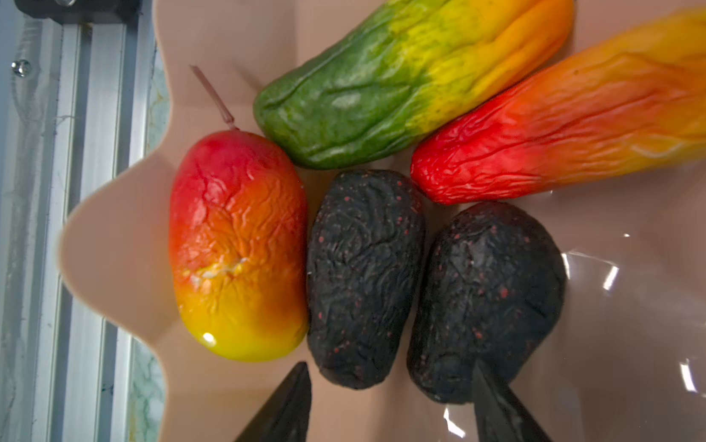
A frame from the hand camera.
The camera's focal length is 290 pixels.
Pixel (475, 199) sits 0.112 meters from the camera.
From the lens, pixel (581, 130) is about 0.079 meters away.
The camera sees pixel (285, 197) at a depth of 0.104 meters.
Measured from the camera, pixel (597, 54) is 0.076 meters away.
